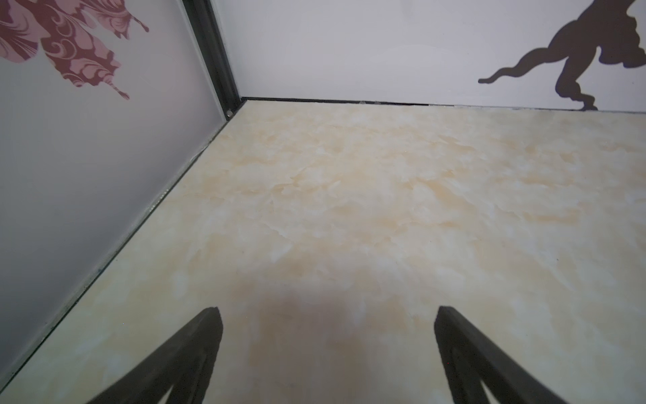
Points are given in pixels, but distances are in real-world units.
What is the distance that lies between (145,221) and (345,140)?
10.08 inches

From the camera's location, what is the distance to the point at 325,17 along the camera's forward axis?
36.1 centimetres

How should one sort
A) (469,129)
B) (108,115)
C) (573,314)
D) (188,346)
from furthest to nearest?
(469,129) > (108,115) > (573,314) > (188,346)

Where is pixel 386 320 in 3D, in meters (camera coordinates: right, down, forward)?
(0.045, 0.088, 0.167)

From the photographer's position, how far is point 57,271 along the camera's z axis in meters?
0.239

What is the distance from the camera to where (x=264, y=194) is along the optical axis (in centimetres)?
26.0

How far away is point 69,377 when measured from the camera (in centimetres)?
15.2

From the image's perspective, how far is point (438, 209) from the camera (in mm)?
234

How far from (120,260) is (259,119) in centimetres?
25.2

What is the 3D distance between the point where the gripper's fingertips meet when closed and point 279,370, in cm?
8.7

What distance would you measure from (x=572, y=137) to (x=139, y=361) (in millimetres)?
521

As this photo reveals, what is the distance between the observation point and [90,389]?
14.8 centimetres

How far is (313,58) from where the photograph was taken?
401mm

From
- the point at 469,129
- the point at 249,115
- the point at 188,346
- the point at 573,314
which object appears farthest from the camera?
the point at 249,115

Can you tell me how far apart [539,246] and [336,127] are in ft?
0.881

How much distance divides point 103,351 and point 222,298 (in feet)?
0.272

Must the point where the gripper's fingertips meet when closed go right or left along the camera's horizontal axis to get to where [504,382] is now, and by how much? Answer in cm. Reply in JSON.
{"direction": "right", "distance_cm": 4.8}

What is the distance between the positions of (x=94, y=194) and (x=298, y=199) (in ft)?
0.812

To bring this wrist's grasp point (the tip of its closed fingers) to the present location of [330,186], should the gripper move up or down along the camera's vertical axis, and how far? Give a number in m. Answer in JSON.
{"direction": "up", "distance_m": 0.059}

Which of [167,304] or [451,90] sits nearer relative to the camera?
[167,304]

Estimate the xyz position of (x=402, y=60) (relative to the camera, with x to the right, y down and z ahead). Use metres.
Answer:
(0.131, -0.211, 0.382)

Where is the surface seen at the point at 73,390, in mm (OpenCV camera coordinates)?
(-164, 120, 147)

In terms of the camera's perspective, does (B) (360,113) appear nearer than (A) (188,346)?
No

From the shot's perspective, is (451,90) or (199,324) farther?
(451,90)

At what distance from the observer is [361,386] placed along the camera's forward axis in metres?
0.143

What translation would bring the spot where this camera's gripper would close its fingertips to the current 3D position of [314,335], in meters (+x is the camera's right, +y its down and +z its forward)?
(-0.008, 0.045, 0.067)

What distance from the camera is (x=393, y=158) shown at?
0.294 meters
